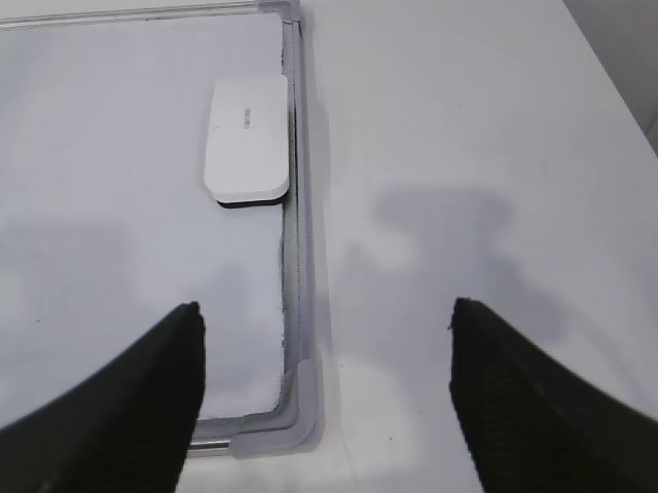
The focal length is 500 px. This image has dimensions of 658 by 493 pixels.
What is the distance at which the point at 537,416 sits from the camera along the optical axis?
78 mm

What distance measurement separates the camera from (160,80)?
0.478 metres

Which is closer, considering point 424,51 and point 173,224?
point 173,224

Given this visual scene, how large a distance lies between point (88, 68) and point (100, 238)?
21.6cm

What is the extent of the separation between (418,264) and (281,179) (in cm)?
11.4

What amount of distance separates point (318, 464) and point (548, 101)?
0.355 m

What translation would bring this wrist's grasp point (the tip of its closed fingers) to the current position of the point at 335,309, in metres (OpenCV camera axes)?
(0.004, 0.029, 0.215)

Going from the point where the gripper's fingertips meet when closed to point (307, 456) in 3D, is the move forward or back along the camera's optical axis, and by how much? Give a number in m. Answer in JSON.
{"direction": "forward", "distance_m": 0.164}

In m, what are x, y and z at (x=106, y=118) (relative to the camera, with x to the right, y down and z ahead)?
(-0.198, -0.096, 0.448)

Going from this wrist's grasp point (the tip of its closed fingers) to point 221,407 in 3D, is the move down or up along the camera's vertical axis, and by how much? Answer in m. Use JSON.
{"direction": "down", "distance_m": 0.078}

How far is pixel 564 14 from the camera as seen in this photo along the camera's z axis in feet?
1.711

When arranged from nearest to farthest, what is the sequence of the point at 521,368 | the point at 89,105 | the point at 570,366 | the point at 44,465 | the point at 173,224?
the point at 44,465 < the point at 521,368 < the point at 570,366 < the point at 173,224 < the point at 89,105

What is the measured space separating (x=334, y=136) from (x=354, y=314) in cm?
16.8

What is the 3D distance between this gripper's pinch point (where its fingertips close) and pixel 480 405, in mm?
38

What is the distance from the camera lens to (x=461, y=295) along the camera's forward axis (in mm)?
340

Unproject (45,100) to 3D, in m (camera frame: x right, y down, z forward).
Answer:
(-0.262, -0.117, 0.467)

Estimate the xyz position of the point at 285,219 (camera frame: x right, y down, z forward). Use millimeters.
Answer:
(-34, -6, 371)

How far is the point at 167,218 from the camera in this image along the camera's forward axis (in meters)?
0.378

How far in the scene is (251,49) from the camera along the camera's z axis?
0.502 meters

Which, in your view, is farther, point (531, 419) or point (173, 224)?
point (173, 224)

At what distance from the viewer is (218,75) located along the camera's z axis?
18.88 inches

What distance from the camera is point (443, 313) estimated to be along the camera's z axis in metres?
0.332

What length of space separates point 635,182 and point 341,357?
0.266m

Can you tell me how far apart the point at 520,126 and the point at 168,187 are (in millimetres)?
295

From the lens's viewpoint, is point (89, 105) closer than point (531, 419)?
No

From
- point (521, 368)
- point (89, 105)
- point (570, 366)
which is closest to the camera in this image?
point (521, 368)

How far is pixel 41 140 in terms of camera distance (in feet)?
1.425
